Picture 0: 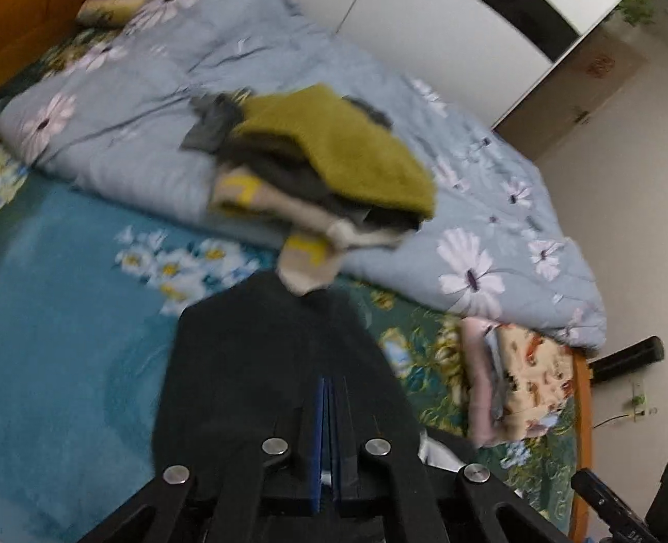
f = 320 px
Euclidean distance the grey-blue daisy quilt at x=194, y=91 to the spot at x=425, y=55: 1.06m
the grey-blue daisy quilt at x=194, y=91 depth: 0.61m
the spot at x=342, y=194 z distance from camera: 0.49m
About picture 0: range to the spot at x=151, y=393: 0.36m
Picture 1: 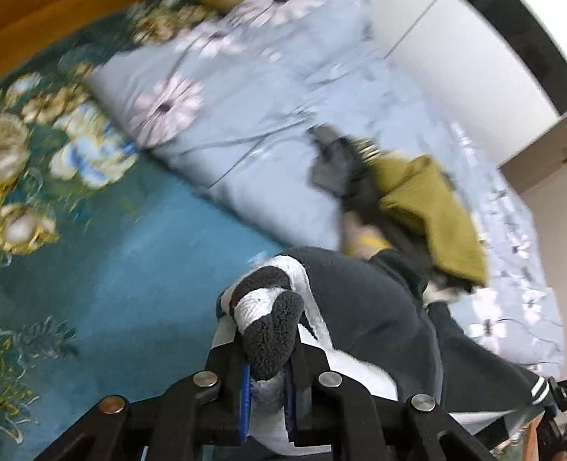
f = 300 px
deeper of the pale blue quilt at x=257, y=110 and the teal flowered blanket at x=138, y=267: the pale blue quilt
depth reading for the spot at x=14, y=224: 0.34m
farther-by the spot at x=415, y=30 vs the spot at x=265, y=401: 1.19m
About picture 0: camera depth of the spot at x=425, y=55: 1.14m
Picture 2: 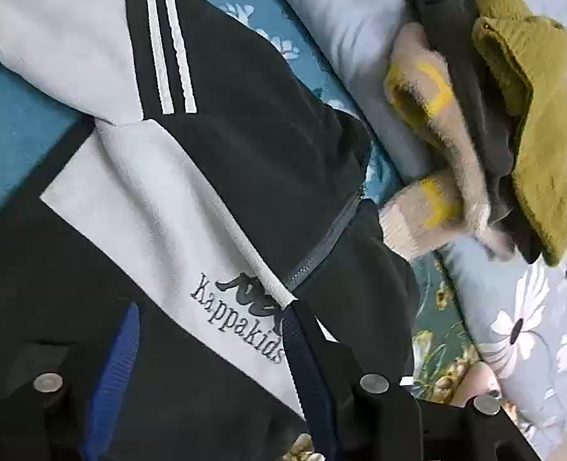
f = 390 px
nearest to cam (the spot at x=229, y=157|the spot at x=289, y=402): the spot at x=229, y=157
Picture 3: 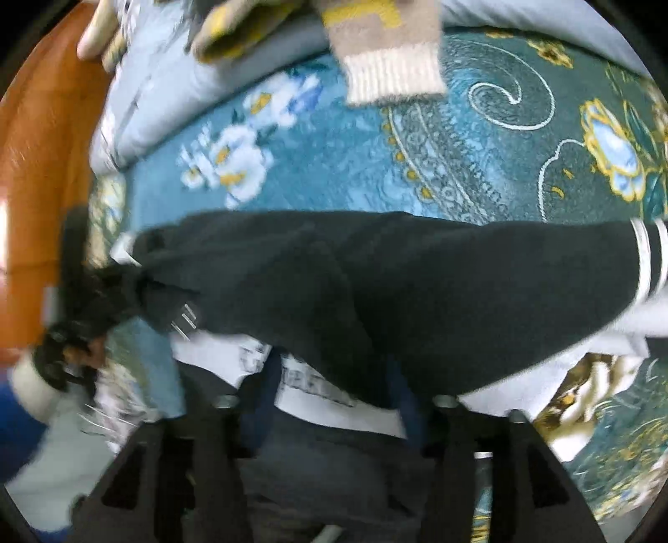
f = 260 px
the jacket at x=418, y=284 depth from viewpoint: 0.13m
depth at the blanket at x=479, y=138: 0.13m
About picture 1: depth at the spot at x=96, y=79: 0.47m
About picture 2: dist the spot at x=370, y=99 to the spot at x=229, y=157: 0.18m
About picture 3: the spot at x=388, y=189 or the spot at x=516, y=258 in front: the spot at x=516, y=258
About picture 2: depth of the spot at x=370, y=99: 0.39m
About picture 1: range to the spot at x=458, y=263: 0.56m
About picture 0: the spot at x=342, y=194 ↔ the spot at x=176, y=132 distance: 0.36m
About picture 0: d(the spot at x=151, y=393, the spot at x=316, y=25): 1.50m
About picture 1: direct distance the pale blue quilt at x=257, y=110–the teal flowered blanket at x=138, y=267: 0.39m
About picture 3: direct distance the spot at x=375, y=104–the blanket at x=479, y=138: 0.08m
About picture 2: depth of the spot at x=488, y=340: 0.58m
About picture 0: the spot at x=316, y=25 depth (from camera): 1.12m
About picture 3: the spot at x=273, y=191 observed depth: 0.21m
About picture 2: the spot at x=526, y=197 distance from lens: 0.40m
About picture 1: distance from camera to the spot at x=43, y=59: 0.47m
